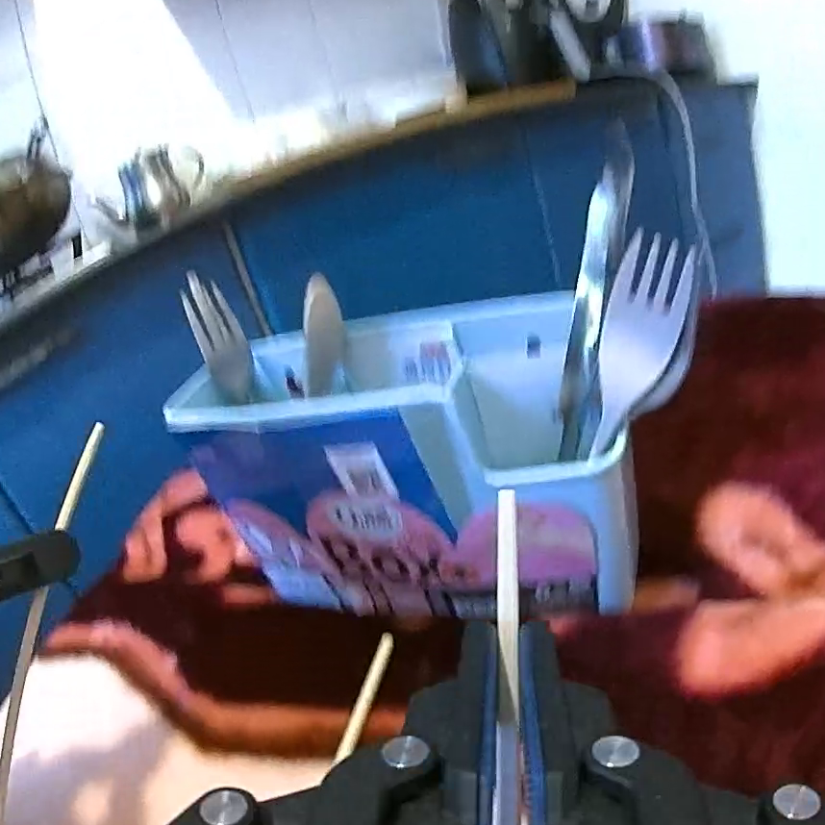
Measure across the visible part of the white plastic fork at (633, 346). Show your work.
Actual size: about 2.6 cm
Edge pixels: (601, 337), (673, 358)
Size in the image = sqrt((673 - 601)^2 + (358 - 337)^2) = 75 px
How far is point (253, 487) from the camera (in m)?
0.224
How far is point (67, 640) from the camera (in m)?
0.299
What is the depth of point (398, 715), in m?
0.213
